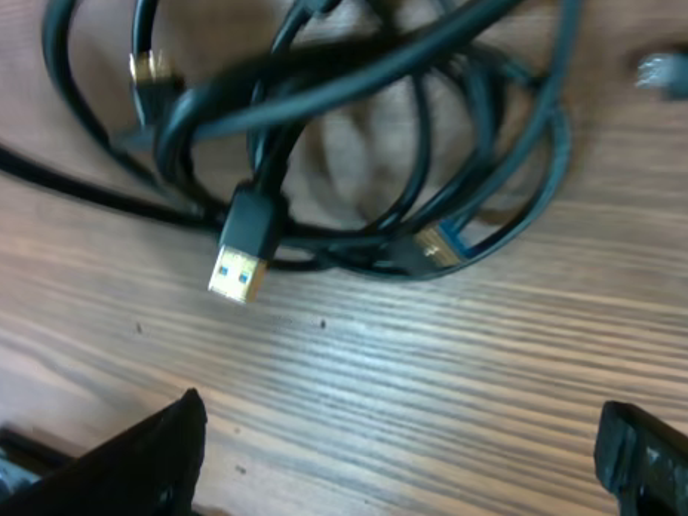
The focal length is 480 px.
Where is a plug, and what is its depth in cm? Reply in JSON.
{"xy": [252, 233], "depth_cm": 12.6}
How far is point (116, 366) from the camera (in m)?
0.340
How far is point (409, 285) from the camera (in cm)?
20.9
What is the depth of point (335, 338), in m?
0.240
